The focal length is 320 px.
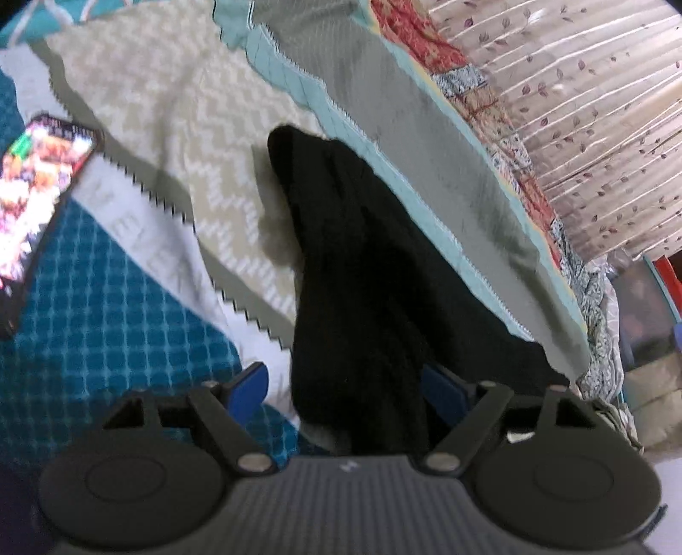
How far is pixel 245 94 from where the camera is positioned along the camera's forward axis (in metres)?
0.299

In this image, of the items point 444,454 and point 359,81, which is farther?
point 359,81

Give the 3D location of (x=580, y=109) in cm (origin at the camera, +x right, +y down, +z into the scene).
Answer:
(96.4, -75.2, 89.4)

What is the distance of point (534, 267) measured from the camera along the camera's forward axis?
2.171 ft

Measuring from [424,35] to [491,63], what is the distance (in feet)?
1.294

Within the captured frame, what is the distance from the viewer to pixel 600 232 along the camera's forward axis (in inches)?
48.39

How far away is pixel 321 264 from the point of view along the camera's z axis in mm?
231

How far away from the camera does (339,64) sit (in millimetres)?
454

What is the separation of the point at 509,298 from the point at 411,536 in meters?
0.650

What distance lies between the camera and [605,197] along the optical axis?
1093 mm

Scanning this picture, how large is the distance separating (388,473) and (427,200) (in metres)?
0.501

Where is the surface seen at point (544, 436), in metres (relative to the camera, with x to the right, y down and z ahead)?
(0.047, 0.035, 0.060)

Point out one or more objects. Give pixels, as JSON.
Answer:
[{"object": "lit screen", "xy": [39, 184]}, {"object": "pants", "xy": [375, 278]}]

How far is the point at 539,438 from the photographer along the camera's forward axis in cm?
6.0

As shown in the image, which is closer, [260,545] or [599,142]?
[260,545]

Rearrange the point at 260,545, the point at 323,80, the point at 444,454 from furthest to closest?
1. the point at 323,80
2. the point at 444,454
3. the point at 260,545

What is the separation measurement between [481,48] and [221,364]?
1337 mm

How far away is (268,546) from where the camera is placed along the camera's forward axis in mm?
37
